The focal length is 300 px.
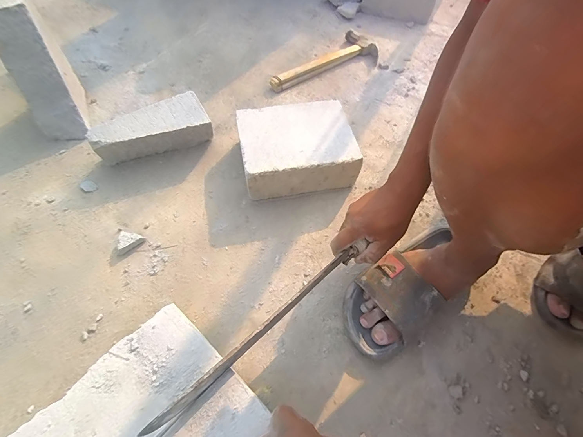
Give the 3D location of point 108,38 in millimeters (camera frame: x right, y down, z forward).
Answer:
(-500, -493, 832)

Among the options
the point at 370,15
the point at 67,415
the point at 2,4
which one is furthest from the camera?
the point at 370,15

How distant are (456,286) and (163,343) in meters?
0.378

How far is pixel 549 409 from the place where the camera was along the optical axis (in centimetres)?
40.1

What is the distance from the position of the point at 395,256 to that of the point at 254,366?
9.91 inches

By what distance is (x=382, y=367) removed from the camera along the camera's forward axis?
42.3 cm

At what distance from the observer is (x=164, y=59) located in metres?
0.768

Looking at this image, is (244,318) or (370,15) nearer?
(244,318)

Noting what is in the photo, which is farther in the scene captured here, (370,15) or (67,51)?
(370,15)

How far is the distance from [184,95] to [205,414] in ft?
1.657

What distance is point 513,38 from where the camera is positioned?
12.1 centimetres

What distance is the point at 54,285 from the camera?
18.34 inches

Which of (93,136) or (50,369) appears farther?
(93,136)

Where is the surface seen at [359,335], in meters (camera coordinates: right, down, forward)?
(0.094, 0.162, 0.421)

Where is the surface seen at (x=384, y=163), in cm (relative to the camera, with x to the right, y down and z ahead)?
(18.8, -11.1, 61.2)

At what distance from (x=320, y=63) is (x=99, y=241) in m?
0.628

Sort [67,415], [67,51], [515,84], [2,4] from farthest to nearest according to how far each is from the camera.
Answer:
[67,51]
[2,4]
[67,415]
[515,84]

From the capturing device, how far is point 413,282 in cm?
41.4

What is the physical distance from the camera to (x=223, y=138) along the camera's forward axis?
63.9cm

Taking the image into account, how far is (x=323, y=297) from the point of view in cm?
46.3

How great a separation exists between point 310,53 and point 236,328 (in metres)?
0.712

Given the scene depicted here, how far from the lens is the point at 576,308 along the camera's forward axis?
0.451 meters

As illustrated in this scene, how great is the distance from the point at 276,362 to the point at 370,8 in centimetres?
98.7
